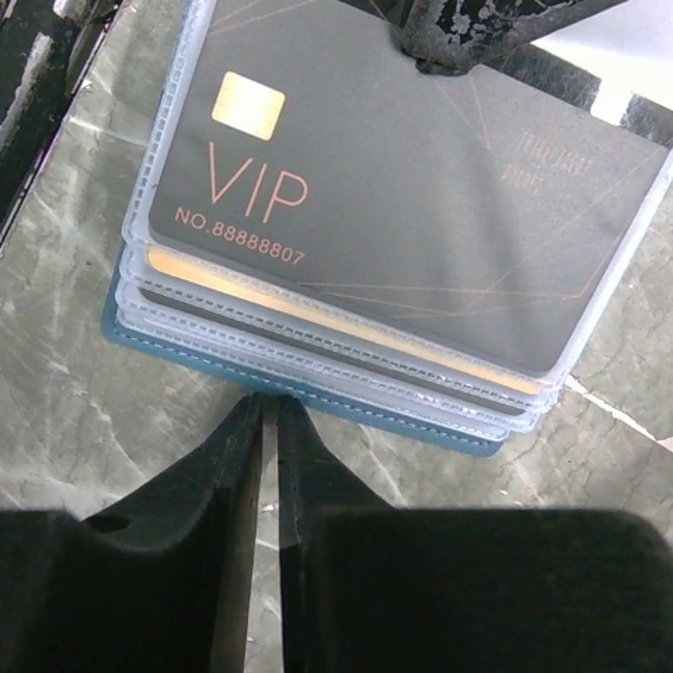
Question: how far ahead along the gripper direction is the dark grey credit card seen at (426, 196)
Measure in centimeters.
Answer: About 1.1 centimeters.

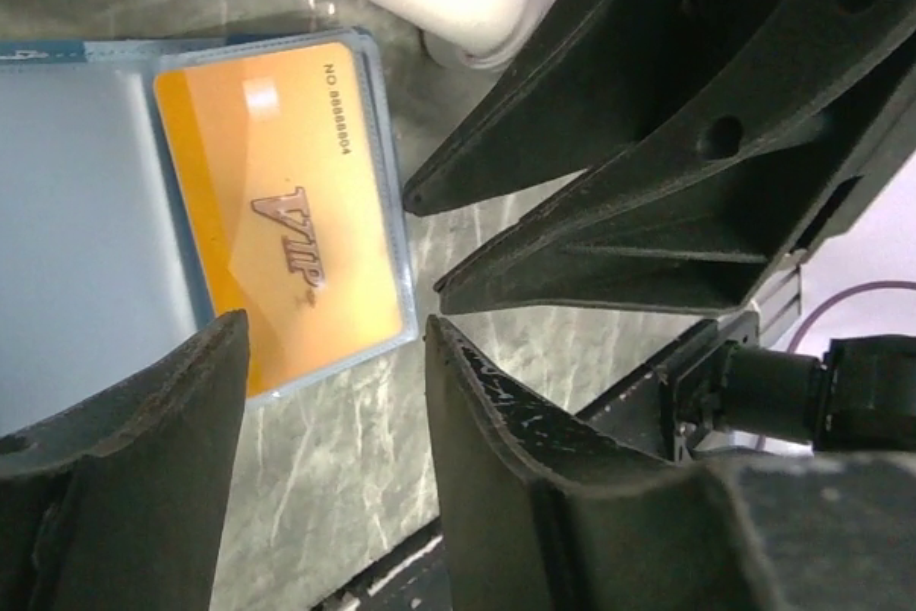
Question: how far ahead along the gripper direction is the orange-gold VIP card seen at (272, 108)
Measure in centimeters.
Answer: About 5.4 centimeters.

